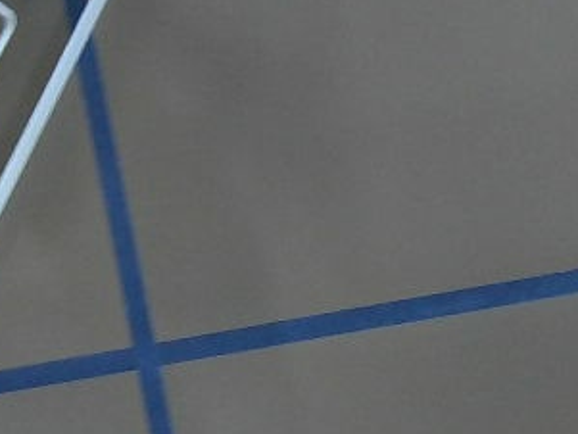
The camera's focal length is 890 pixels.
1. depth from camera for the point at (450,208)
About 37.7 cm
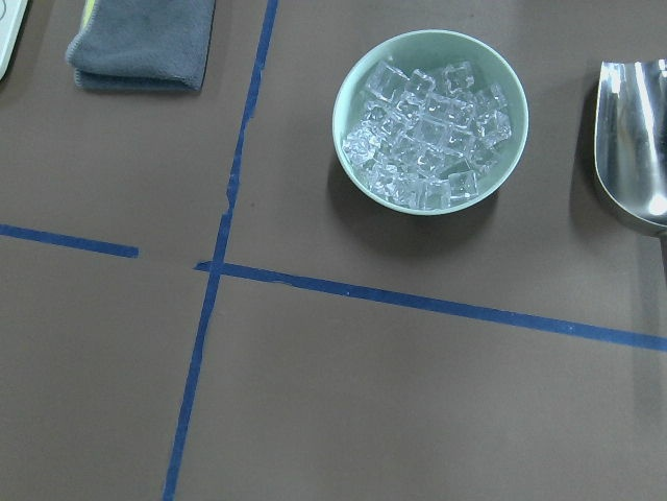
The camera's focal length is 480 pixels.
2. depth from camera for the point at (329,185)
About 40.3 cm
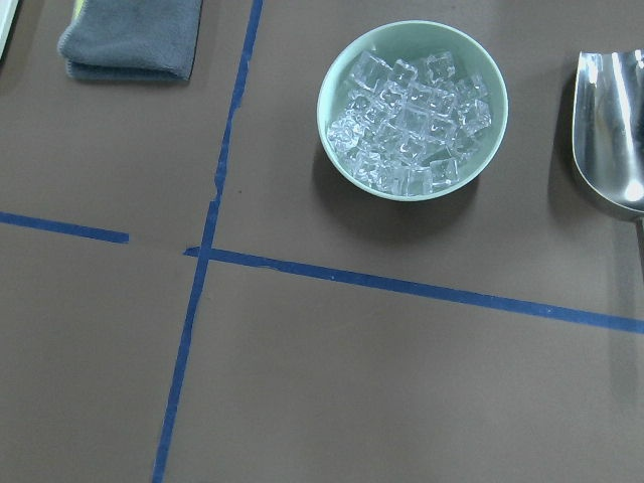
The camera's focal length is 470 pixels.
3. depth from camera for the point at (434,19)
About 40.4 cm
